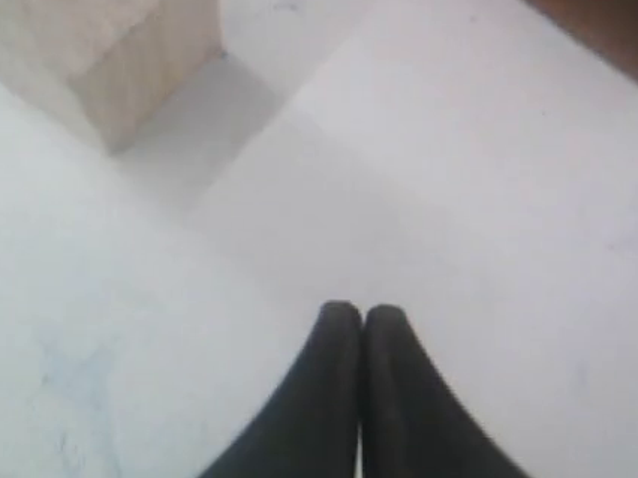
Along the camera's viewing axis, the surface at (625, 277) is 27.8 cm out.
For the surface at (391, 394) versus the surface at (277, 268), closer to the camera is the surface at (391, 394).
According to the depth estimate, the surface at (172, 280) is 26.5 cm from the camera.
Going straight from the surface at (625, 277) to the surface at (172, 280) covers 16.9 cm.
